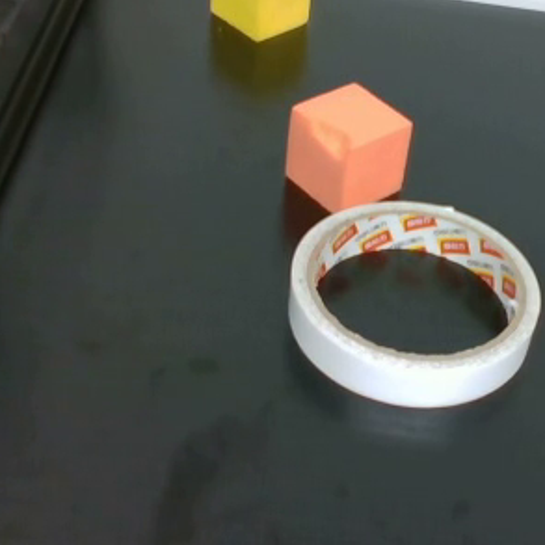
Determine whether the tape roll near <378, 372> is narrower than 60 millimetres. No.
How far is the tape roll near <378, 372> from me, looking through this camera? 380 millimetres.
